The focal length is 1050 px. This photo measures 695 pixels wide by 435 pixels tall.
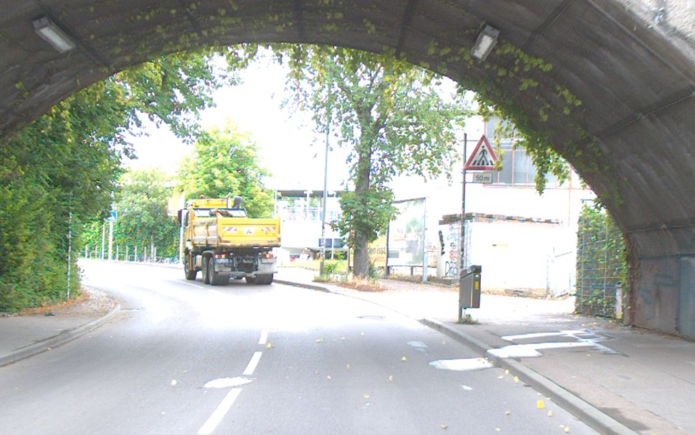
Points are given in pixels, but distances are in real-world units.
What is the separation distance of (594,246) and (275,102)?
15986 millimetres

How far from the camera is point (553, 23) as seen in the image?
48.1 feet

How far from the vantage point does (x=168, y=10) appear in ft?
58.2

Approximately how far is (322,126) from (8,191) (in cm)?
1678

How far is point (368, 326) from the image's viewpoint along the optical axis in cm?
2200

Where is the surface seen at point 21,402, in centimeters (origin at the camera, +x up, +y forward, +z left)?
(-186, 1108, 344)

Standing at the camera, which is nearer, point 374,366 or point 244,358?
point 374,366

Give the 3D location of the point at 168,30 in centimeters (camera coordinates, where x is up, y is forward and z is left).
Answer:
(320, 1900, 321)

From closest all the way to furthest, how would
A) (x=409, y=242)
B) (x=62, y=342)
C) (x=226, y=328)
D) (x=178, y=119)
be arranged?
(x=62, y=342), (x=226, y=328), (x=178, y=119), (x=409, y=242)

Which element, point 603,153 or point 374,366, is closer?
point 374,366

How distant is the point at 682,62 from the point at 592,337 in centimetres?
620

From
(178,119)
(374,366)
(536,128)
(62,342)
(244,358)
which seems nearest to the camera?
(374,366)

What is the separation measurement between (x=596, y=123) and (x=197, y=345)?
767cm

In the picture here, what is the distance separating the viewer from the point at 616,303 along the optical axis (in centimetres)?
2262

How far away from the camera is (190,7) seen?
17741 mm

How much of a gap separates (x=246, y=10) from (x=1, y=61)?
4.15 meters

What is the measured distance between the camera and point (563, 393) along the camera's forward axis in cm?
1107

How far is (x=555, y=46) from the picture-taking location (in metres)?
15.6

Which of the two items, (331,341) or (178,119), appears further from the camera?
(178,119)

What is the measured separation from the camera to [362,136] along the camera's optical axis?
37.5 meters

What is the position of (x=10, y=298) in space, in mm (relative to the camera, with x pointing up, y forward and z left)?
(-1690, 22922, 7331)

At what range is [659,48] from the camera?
13.0m

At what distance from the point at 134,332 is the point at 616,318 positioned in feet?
33.5
